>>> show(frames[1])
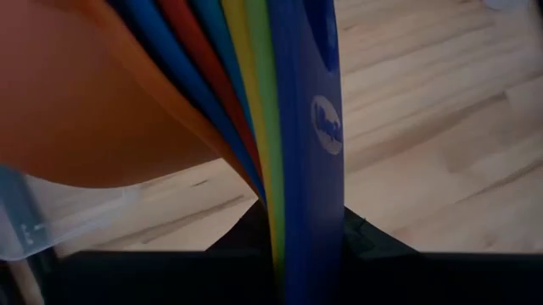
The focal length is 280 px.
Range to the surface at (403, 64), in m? 0.435
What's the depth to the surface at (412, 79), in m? 0.437
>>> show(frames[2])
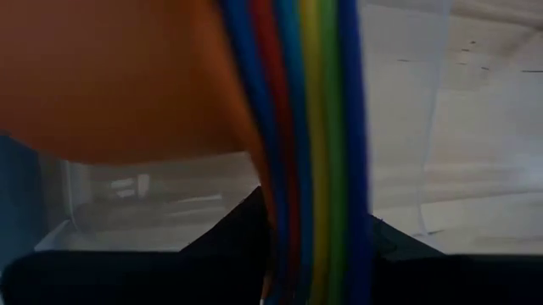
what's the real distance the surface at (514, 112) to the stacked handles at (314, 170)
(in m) 0.188
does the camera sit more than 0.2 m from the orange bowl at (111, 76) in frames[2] No.
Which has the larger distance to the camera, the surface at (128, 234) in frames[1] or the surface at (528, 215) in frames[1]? surface at (528, 215) in frames[1]
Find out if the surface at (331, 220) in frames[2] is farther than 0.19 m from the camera No.
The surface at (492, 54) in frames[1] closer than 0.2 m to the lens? No.
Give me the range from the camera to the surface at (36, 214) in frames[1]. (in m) 0.352
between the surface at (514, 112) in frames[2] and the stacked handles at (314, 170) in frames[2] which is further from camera surface at (514, 112) in frames[2]
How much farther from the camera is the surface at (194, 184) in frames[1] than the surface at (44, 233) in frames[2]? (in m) 0.272
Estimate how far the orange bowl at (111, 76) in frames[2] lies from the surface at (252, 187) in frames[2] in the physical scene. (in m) 0.077
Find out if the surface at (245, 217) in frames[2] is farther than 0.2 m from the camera No.
